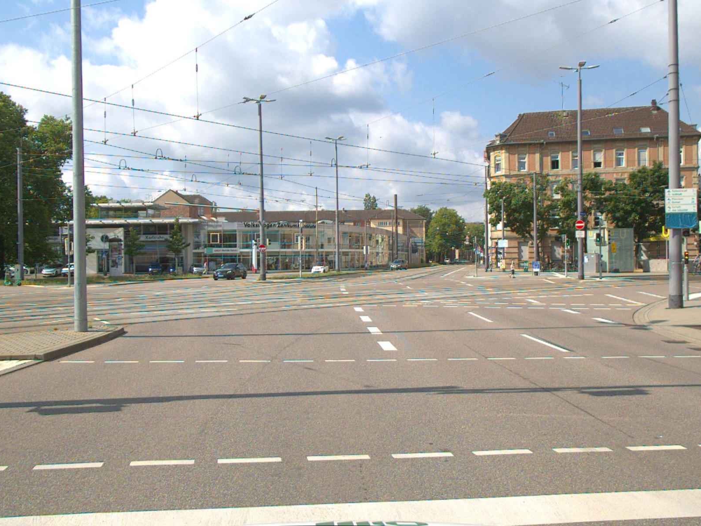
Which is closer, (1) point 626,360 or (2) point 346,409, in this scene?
(2) point 346,409

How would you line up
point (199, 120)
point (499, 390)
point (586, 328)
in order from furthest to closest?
1. point (199, 120)
2. point (586, 328)
3. point (499, 390)

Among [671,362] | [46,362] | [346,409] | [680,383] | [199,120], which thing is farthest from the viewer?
[199,120]

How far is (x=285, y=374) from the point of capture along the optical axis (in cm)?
1011

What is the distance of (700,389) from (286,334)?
29.1ft

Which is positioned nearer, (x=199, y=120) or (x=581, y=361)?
(x=581, y=361)

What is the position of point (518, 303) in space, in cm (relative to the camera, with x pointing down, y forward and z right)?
(140, 2565, 603)

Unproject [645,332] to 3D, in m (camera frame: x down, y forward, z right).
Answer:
(1.56, 16.91, 6.98)

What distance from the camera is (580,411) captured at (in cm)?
768

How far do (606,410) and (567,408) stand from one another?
1.31 ft

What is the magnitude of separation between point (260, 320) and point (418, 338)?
5.47m

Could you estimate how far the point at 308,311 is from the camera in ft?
70.8

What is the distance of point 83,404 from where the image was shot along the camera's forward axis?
7.74m

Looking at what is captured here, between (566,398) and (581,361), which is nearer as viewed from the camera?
(566,398)

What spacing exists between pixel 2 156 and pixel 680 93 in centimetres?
5970

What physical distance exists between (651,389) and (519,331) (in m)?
7.71

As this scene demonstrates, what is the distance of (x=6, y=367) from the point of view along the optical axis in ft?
33.3

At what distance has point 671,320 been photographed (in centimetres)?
1924

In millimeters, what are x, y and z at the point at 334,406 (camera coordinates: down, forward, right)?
(1505, 7764, -174)

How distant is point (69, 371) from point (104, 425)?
11.9 ft

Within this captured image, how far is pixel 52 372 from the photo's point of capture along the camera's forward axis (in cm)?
985

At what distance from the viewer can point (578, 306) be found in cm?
2508

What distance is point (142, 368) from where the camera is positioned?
10485 mm
